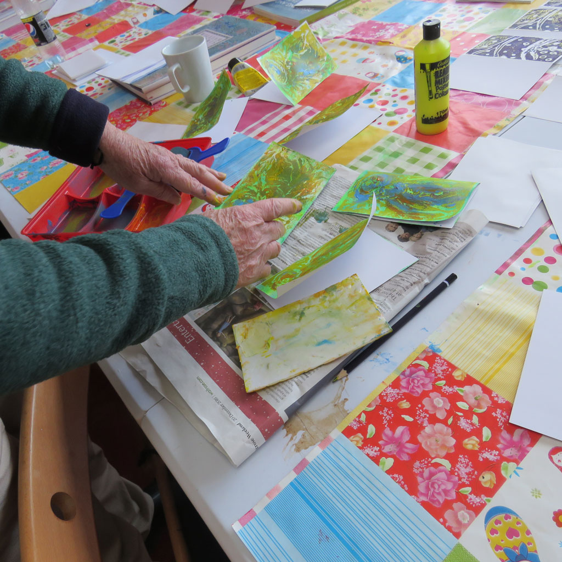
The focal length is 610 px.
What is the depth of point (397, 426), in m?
0.615
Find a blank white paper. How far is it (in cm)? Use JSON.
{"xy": [350, 263], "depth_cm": 74.5}
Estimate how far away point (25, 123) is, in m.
0.888
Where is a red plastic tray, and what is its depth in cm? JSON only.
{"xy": [100, 195], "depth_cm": 93.6}
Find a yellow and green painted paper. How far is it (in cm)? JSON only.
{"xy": [308, 333], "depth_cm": 68.5}
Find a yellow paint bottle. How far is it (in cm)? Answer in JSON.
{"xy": [431, 79], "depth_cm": 85.0}
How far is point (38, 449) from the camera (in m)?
0.618
